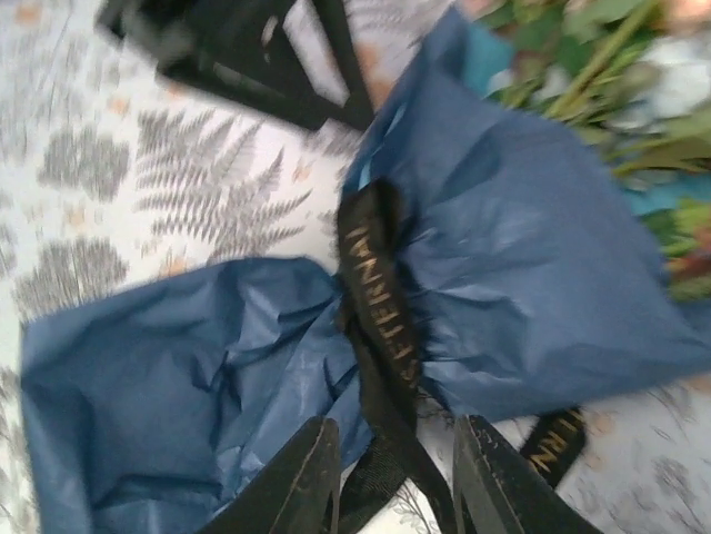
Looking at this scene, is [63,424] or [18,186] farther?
[18,186]

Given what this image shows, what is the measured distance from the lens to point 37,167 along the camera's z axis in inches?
13.21

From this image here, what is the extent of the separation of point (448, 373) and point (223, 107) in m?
0.258

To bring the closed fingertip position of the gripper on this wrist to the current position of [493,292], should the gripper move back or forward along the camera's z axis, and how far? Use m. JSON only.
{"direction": "forward", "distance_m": 0.098}

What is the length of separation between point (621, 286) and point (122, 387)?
20.0 centimetres

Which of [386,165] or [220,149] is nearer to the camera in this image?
[386,165]

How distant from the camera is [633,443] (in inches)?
8.94

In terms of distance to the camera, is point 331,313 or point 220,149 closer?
point 331,313

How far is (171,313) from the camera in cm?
19.2

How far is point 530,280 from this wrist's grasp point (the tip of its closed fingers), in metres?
0.115

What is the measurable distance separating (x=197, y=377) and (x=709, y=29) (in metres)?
0.311

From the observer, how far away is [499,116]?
0.262 meters

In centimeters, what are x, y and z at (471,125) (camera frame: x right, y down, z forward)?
(6.5, -7.9, 26.2)

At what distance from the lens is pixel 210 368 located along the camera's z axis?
214 millimetres

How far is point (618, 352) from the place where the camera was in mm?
178

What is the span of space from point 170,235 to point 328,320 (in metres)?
0.141

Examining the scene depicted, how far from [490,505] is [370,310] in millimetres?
134

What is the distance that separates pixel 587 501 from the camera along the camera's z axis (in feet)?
0.711

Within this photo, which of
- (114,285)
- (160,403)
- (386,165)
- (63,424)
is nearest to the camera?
(63,424)

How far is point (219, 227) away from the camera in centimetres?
30.4

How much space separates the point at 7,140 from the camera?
0.349 m

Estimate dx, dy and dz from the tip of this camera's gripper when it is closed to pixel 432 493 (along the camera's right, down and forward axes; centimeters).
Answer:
(2.5, 6.7, 11.6)

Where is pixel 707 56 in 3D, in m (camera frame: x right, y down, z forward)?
(0.188, -0.113, 0.239)

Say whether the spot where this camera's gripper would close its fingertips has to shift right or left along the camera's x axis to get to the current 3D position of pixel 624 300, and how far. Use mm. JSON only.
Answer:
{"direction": "right", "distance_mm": 97}

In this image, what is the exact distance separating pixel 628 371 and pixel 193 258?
0.239m

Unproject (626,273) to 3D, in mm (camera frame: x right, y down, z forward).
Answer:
(110, 2, 185)

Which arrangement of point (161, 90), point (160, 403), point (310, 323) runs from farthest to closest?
point (161, 90)
point (310, 323)
point (160, 403)
